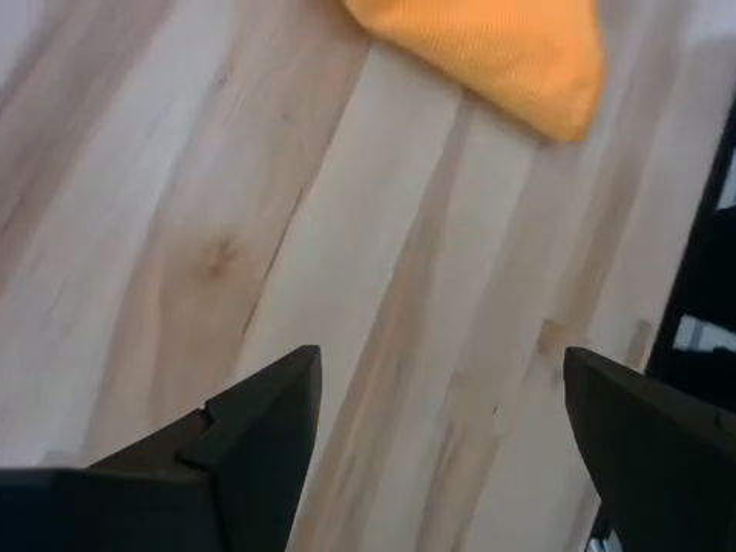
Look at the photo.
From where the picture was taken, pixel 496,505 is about twenty-four centimetres away.
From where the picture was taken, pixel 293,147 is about seventeen centimetres away.
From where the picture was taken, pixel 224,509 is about six centimetres away.
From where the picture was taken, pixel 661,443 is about seven centimetres away.
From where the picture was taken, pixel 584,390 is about nine centimetres away.
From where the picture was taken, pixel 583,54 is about twenty-one centimetres away.
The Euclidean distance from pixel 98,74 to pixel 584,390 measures fifteen centimetres.
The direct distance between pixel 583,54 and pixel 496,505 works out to twenty-two centimetres.
